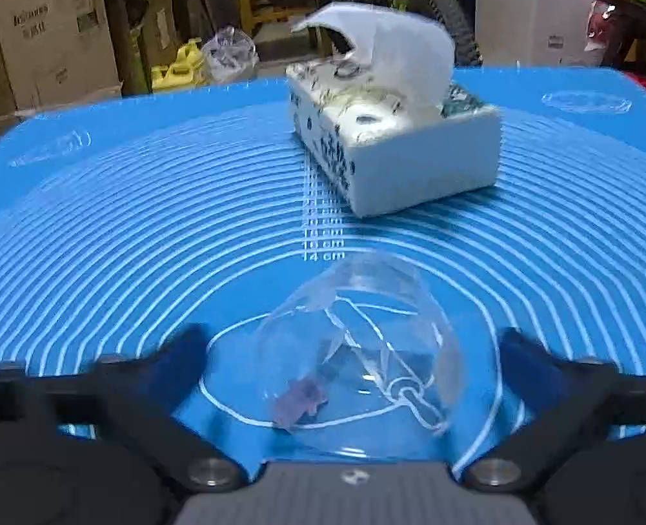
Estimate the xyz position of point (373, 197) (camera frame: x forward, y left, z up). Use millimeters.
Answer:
(244, -26, 33)

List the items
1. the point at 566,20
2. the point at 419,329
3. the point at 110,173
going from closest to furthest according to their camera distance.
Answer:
the point at 419,329 → the point at 110,173 → the point at 566,20

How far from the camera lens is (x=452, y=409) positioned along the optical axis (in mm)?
161

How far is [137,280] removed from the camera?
231 mm

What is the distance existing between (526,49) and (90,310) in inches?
57.10

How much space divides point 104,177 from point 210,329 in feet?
0.606

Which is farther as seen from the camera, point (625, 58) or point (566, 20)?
point (566, 20)

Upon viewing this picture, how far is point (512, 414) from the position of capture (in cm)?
15.5

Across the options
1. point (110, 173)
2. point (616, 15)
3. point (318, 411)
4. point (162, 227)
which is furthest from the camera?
point (616, 15)

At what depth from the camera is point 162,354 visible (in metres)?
0.113

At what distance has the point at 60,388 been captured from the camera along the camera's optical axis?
8.5 cm

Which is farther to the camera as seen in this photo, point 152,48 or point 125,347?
point 152,48

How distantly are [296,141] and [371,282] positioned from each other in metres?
0.155

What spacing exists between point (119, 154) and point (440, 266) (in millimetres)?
265

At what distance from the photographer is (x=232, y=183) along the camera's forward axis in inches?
11.73

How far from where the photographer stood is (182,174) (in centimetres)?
31.4

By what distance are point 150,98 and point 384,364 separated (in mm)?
388

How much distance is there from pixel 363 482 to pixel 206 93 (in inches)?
17.11

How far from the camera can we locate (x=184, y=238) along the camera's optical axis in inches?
10.08

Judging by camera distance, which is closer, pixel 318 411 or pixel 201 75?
pixel 318 411

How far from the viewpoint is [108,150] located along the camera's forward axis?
14.13 inches

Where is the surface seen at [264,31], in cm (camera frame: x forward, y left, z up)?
(219.0, 30.5, 113.6)

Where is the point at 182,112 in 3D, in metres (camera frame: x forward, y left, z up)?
(0.403, 0.127, 0.131)
